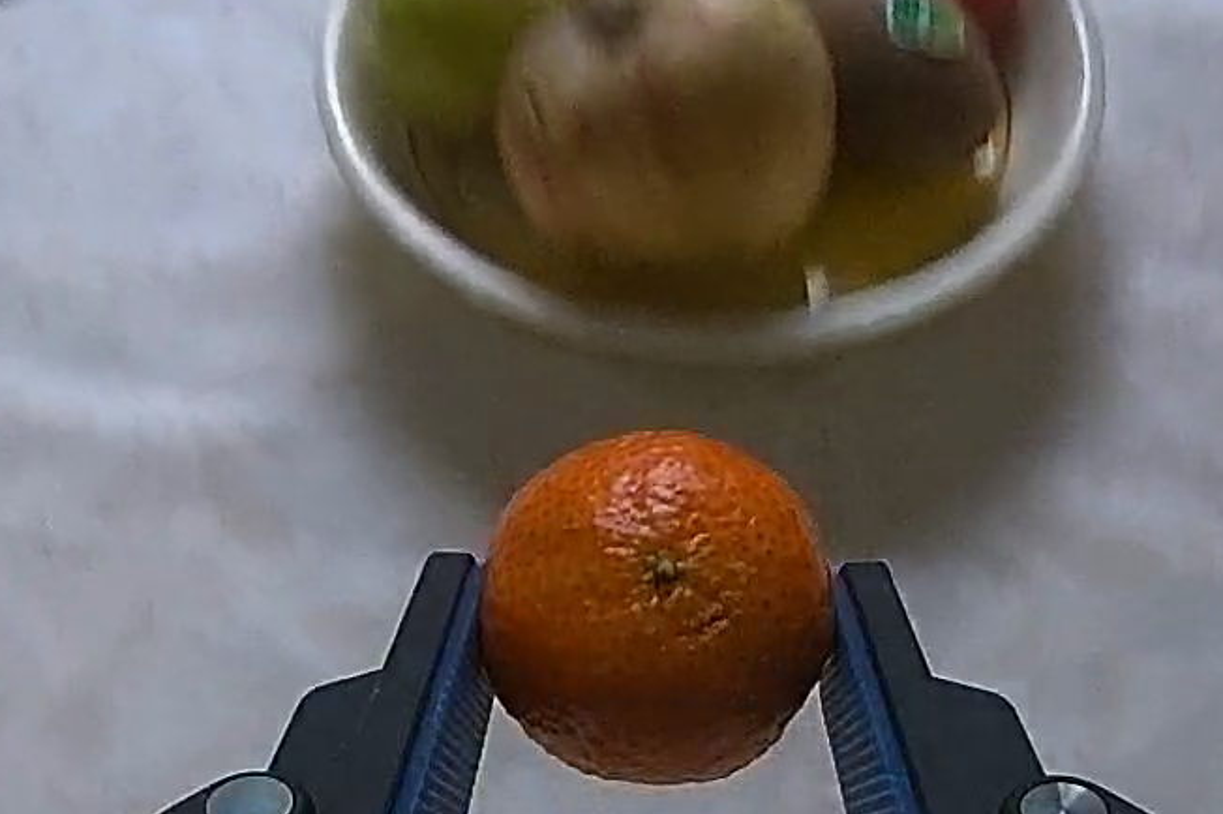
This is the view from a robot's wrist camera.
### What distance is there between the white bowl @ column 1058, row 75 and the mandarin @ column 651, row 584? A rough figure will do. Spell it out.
twenty-two centimetres

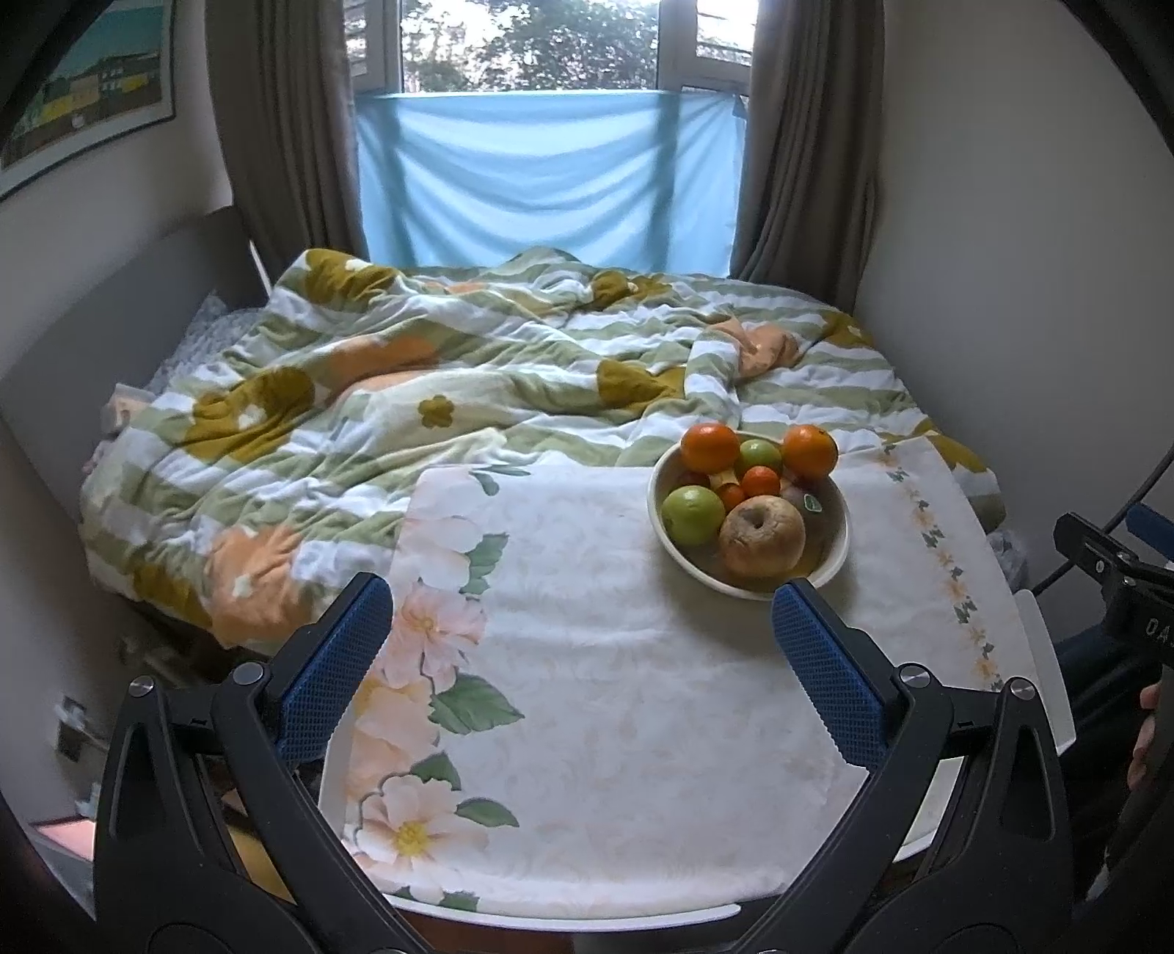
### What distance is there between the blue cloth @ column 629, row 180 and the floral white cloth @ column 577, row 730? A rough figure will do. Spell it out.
one hundred fifty-two centimetres

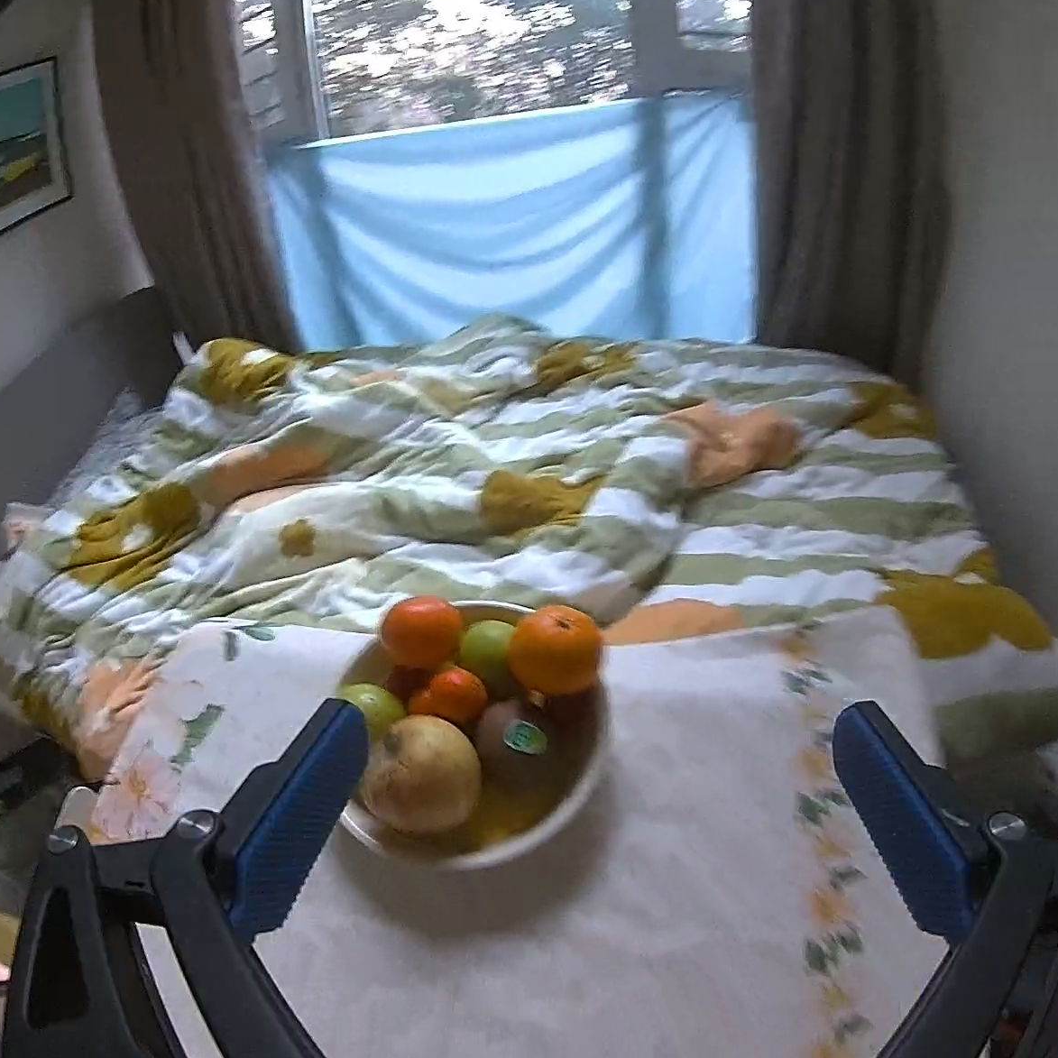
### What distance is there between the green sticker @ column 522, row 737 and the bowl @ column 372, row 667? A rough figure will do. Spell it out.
fourteen centimetres

